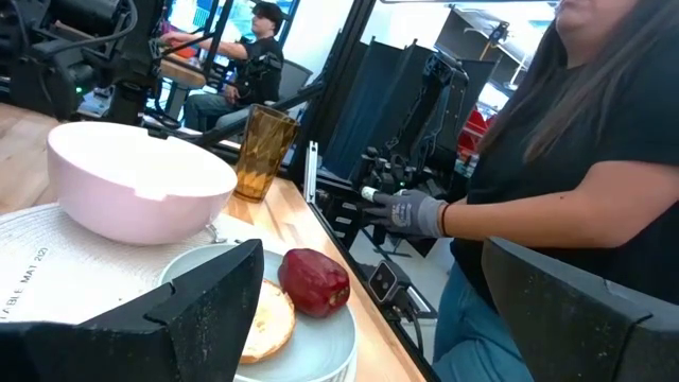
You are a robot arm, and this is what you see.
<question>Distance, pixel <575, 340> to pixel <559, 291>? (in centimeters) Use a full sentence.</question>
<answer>The distance from pixel <575, 340> to pixel <559, 291> is 1.0 centimeters.</answer>
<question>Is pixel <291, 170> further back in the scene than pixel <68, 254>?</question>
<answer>yes</answer>
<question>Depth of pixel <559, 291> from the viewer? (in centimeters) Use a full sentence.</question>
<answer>The distance between the camera and pixel <559, 291> comes out to 7.3 centimeters.</answer>
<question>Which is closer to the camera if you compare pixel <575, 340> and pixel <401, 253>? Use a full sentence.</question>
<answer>Of the two, pixel <575, 340> and pixel <401, 253>, the one nearest the camera is pixel <575, 340>.</answer>
